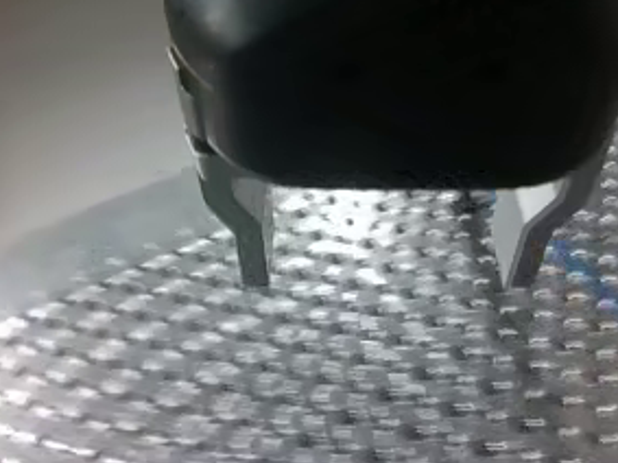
**Question:** Determine whether the spot at pixel <540, 440> is located at a distance greater than 13 cm from the camera. Answer yes or no.
**Answer:** yes

**Question:** Determine whether the spot at pixel <385, 352> is located at a distance greater than 13 cm from the camera. Answer yes or no.
**Answer:** yes

**Question:** Determine whether the spot at pixel <12, 396> is located at a distance greater than 20 cm from the camera. Answer yes or no.
**Answer:** yes

**Question:** Determine whether the spot at pixel <160, 352> is located at a distance greater than 70 cm from the camera. Answer yes or no.
**Answer:** no

**Question:** Determine whether the spot at pixel <134, 99> is located at a distance greater than 97 cm from the camera. Answer yes or no.
**Answer:** no

**Question:** Determine whether the spot at pixel <387, 311> is located at a distance greater than 75 cm from the camera. Answer yes or no.
**Answer:** no

**Question:** How far away from the viewer does the spot at pixel <51, 328> sit in centimeters?
**Answer:** approximately 33.5 cm

**Question:** Please determine how far apart the spot at pixel <160, 352> and the spot at pixel <12, 396> are. Answer in centimeters.
**Answer:** approximately 6.9 cm

